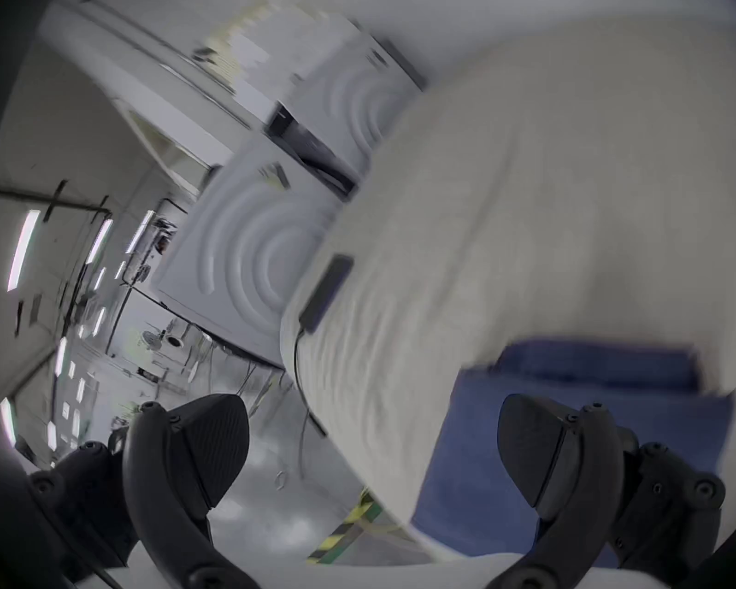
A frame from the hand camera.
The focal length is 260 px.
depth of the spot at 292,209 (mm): 709
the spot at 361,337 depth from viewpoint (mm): 395
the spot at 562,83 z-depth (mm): 258
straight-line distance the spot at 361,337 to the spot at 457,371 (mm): 177
